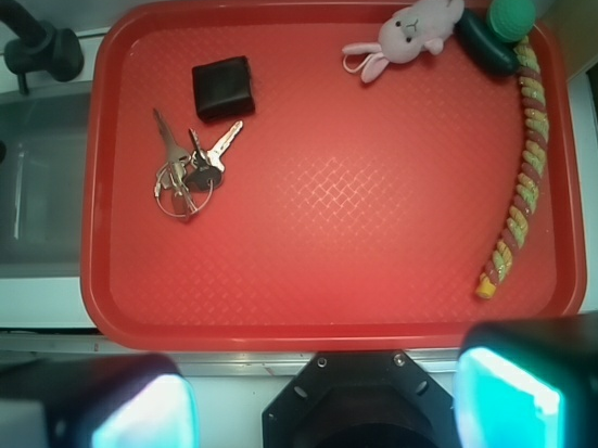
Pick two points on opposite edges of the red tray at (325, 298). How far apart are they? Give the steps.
Real size: about 41.1 cm
Edges: (86, 176), (575, 170)
Apparent size = sqrt((575 - 86)^2 + (176 - 170)^2) = 489 px
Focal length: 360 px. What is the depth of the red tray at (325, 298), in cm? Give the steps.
Depth = focal length * real size / apparent size = 360 * 41.1 / 489 = 30.3 cm
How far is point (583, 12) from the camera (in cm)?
26.7
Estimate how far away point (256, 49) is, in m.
0.312
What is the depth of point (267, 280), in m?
0.293
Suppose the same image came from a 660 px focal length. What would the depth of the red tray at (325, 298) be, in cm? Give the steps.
Depth = focal length * real size / apparent size = 660 * 41.1 / 489 = 55.5 cm
